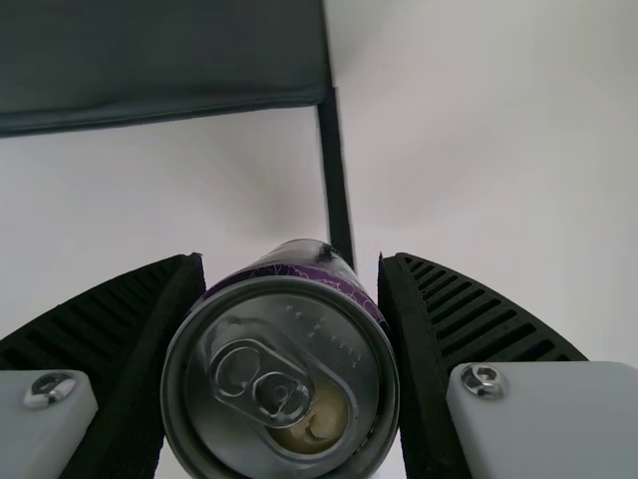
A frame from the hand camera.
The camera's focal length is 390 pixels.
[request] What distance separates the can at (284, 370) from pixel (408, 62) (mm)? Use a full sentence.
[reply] The Euclidean distance from the can at (284, 370) to pixel (408, 62) measures 318 millimeters.
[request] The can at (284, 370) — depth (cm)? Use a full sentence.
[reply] The can at (284, 370) has a depth from the camera of 8.4 centimeters.
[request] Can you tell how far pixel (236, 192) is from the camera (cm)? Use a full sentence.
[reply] The estimated depth of pixel (236, 192) from the camera is 33.0 centimeters.
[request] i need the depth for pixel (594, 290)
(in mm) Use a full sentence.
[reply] Pixel (594, 290) lies at roughly 321 millimeters from the camera.
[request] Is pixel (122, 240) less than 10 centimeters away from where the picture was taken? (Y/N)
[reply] N
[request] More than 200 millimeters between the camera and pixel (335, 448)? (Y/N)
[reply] N
